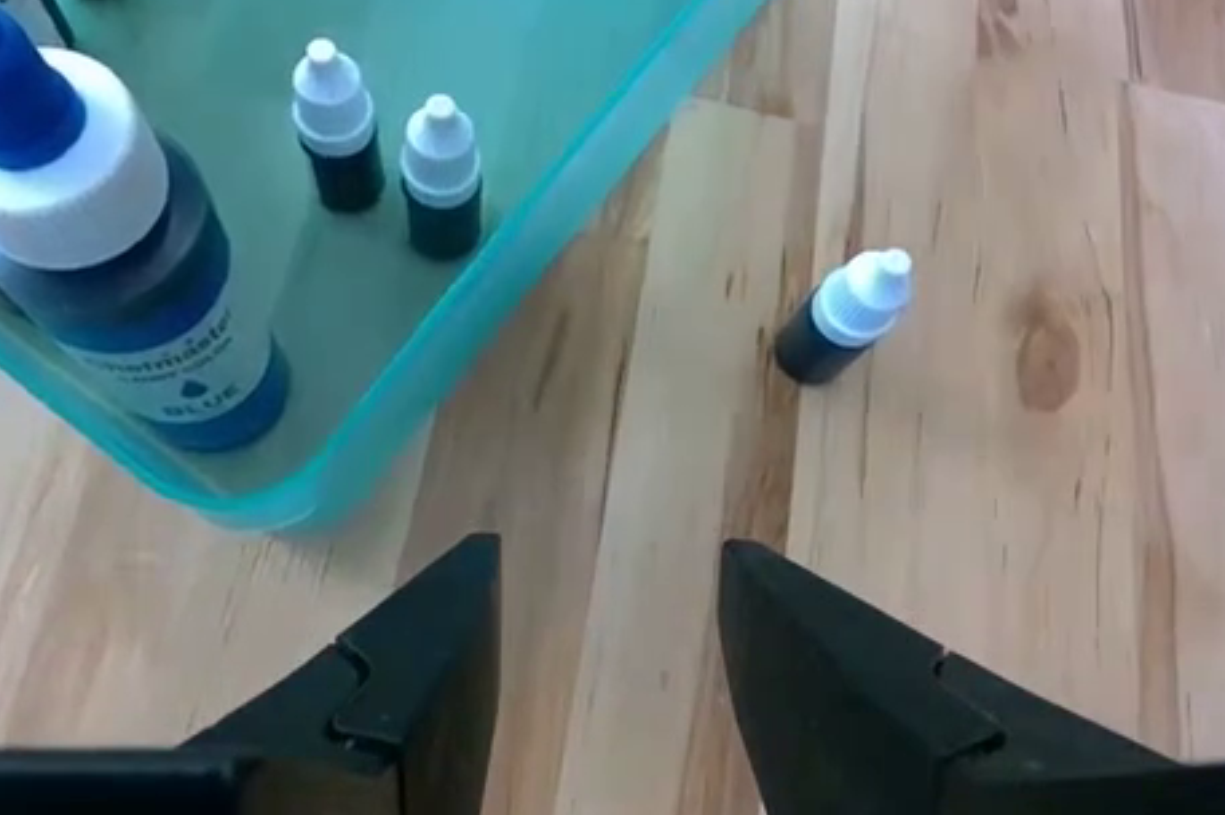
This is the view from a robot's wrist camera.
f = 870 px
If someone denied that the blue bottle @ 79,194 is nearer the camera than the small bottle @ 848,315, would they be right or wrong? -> Wrong
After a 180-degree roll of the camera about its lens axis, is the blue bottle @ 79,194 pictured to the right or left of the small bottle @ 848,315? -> Right
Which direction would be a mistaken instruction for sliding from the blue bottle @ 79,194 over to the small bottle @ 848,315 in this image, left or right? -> Left
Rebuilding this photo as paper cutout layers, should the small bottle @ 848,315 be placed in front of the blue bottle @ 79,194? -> No
